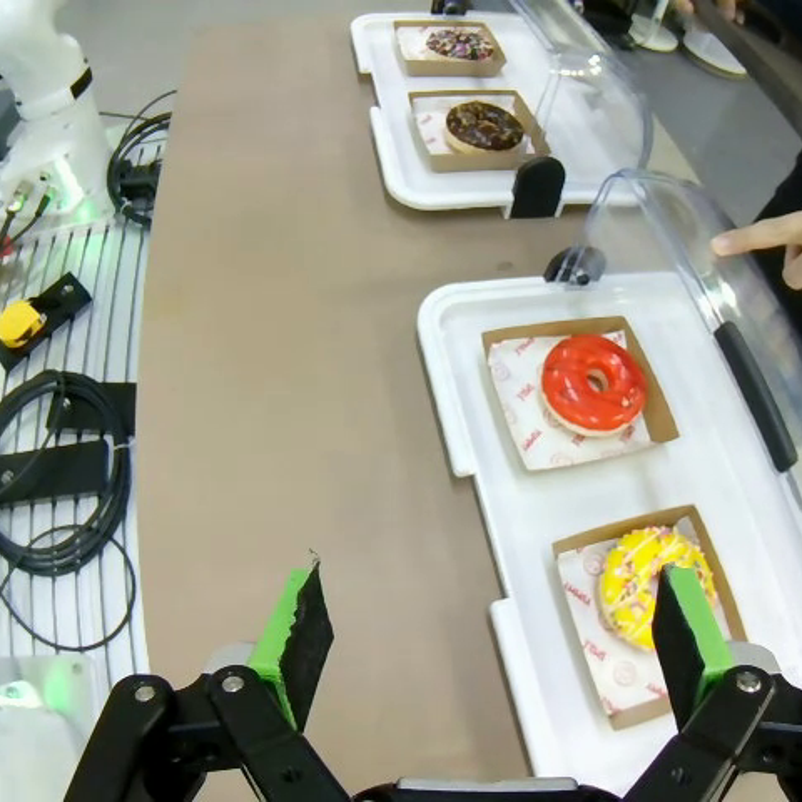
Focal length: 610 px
> Suppose you list the objects from nearest to farthest relative to the camera. Is the yellow donut @ (642,552) listed later than the chocolate donut @ (480,126)?
A: yes
B: no
B
> If y coordinates were measured upward from the bottom edge of the photo, which of the chocolate donut @ (480,126) or the red donut @ (595,391) would have the smaller y?
A: the chocolate donut
B: the red donut
B
> Because of the yellow donut @ (642,552), which side of the frame is the safe lane, right or left?
A: left
B: right
A
> Project the centers of the yellow donut @ (642,552) and the chocolate donut @ (480,126) onto the image's horizontal axis. Which end of the resulting interval, left or right, comes from the chocolate donut @ (480,126)?
A: left
B: right
A
